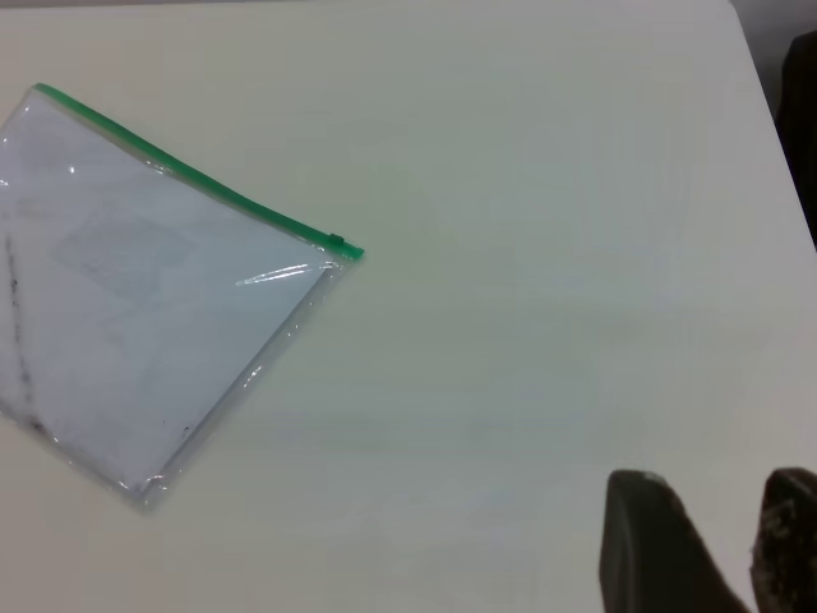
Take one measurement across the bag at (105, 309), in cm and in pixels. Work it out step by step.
Real span ≈ 23.2 cm
Opposite edges: (31, 427), (195, 170)
Apparent span = sqrt((195 - 31)^2 + (427 - 170)^2) = 305 px
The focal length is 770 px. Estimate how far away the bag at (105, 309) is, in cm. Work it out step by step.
Distance = focal length * real span / apparent span = 770 * 23.2 / 305 = 58.6 cm
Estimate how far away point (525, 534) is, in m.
0.479
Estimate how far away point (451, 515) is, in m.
0.487
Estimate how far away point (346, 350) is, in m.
0.550
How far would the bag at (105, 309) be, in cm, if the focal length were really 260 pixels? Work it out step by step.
Distance = focal length * real span / apparent span = 260 * 23.2 / 305 = 19.8 cm
